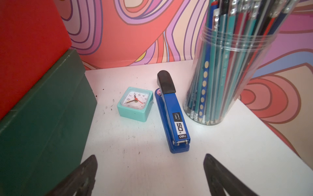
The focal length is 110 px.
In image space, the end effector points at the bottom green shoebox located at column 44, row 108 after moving up.
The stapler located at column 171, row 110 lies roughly 10 cm from the fingertips.
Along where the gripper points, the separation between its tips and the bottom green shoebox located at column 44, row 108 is 3 cm.
